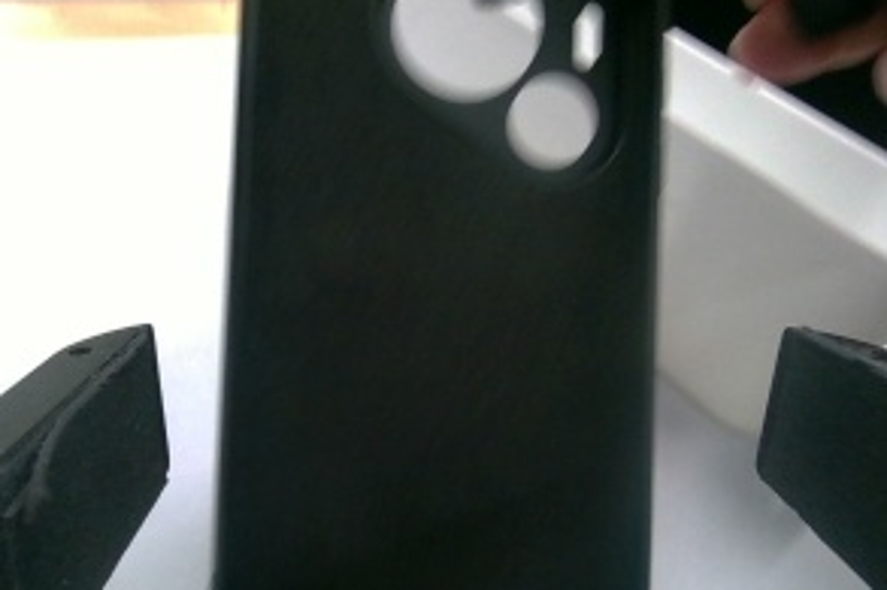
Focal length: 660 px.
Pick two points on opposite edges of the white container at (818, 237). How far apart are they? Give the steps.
Real size: about 13.2 cm
Edges: (685, 392), (841, 129)
Apparent size = sqrt((841 - 685)^2 + (392 - 129)^2) = 306 px
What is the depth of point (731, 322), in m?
0.25
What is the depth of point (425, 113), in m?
0.11
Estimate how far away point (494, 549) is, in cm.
11.6
